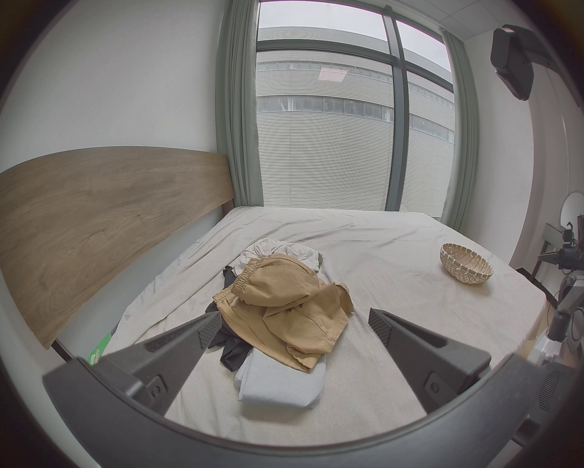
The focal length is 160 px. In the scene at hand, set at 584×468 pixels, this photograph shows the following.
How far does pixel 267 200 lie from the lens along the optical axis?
150.2 cm

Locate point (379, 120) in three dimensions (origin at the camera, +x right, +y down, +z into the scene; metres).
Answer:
(0.856, -1.109, 1.203)

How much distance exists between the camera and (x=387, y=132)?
124.9 centimetres

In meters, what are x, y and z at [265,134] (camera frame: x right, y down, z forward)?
(-0.237, -0.910, 1.284)

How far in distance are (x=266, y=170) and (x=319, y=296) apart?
130.5cm

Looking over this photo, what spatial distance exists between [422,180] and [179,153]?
2.055 metres

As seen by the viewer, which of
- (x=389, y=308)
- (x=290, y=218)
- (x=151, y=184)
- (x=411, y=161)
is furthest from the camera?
(x=411, y=161)

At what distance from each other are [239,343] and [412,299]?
519mm

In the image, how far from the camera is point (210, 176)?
3.193 feet

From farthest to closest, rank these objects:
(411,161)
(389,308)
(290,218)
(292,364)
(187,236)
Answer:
(411,161)
(290,218)
(187,236)
(389,308)
(292,364)

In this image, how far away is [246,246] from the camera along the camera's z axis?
0.720 m

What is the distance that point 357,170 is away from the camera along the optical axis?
1398 mm

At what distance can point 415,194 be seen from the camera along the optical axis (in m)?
1.368

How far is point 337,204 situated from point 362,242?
0.828 metres

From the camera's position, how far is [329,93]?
1124 mm

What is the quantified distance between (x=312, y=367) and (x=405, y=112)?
1.925m

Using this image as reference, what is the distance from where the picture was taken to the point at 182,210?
68.4 centimetres

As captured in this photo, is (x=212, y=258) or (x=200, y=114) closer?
(x=212, y=258)

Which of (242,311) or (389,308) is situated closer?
(242,311)

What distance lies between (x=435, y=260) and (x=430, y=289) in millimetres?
249

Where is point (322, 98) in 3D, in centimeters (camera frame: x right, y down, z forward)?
(28.8, -123.8, 114.6)

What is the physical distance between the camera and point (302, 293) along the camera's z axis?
0.297 meters

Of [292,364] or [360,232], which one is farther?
[360,232]
